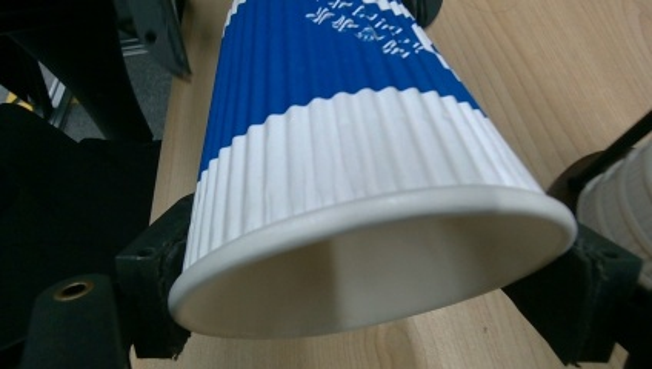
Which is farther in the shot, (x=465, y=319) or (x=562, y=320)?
(x=465, y=319)

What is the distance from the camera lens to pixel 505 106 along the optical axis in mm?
219

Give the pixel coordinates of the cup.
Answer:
[346,139]

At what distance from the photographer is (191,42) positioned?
0.274 m

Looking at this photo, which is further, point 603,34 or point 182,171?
point 603,34

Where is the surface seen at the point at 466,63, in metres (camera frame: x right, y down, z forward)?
(0.102, -0.087, 0.240)

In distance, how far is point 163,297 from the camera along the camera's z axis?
60 millimetres

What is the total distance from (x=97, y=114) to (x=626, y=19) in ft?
1.776

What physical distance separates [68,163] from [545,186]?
306mm

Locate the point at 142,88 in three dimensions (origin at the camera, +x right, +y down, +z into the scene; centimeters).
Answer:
(-63.9, -33.4, 115.9)

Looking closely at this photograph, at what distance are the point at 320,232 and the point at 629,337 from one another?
0.060 metres

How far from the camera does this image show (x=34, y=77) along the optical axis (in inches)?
39.34

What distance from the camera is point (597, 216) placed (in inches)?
5.95

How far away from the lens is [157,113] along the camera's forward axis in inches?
43.22

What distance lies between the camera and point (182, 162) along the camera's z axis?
8.47 inches

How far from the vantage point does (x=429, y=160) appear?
0.149 ft

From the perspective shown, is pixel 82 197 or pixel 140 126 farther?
pixel 140 126

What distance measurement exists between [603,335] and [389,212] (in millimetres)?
57
